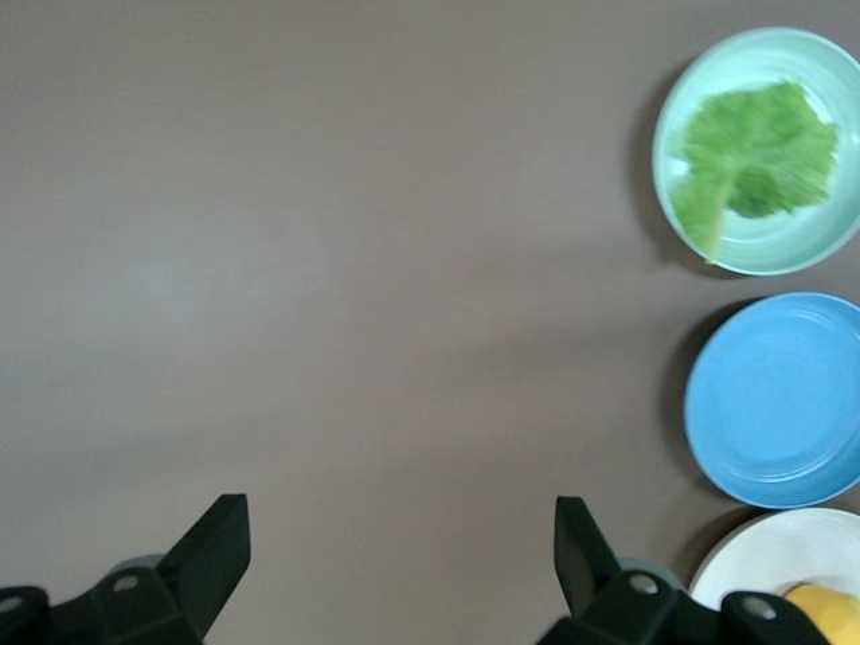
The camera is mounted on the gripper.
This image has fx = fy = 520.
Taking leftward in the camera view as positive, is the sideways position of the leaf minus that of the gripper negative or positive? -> negative
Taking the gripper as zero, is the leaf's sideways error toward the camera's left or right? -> right
